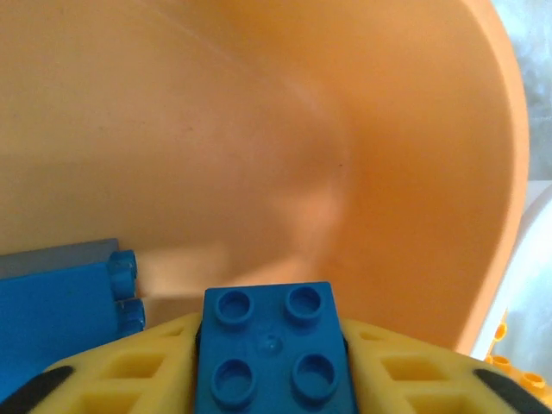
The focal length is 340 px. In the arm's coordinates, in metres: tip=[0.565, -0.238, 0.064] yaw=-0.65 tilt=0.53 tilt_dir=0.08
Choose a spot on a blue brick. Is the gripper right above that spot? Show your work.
Blue brick: at (272, 349)
Spot straight below the gripper: (273, 333)
Gap right in the picture ≈ -0.008 m
Gap up in the picture ≈ 0.006 m (measured parallel to the ground, though from here the point appears below the landing spot)
Picture right, in the arm's axes = (cos(yaw), sin(yaw)) = (cos(-0.65), sin(-0.65)) = (0.796, -0.605)
Picture up, in the arm's axes = (-sin(yaw), cos(yaw)) = (0.605, 0.796)
Move = gap right × picture right + gap up × picture up = -0.008 × (0.796, -0.605) + 0.006 × (0.605, 0.796) = (-0.003, 0.010) m
New position = tip + move = (0.565, -0.238) + (-0.003, 0.010) = (0.562, -0.228) m
Distance to move = √((-0.003)² + 0.010²) = 0.010 m
Lined up (within 0.02 m)? 0.010 < 0.02, so yes
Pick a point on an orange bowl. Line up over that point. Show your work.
Orange bowl: at (259, 129)
Spot straight below the gripper: (273, 333)
Gap right in the picture ≈ 0.009 m (measured parallel to the ground, though from here the point appears left of the landing spot)
Gap up in the picture ≈ 0.059 m
Picture right, in the arm's axes = (cos(yaw), sin(yaw)) = (cos(-0.65), sin(-0.65)) = (0.796, -0.605)
Picture up, in the arm's axes = (-sin(yaw), cos(yaw)) = (0.605, 0.796)
Move = gap right × picture right + gap up × picture up = 0.009 × (0.796, -0.605) + 0.059 × (0.605, 0.796) = (0.043, 0.042) m
New position = tip + move = (0.565, -0.238) + (0.043, 0.042) = (0.608, -0.196) m
Distance to move = √(0.043² + 0.042²) = 0.060 m
Lined up to begin with (within 0.02 m)? 0.060 ≥ 0.02, so no
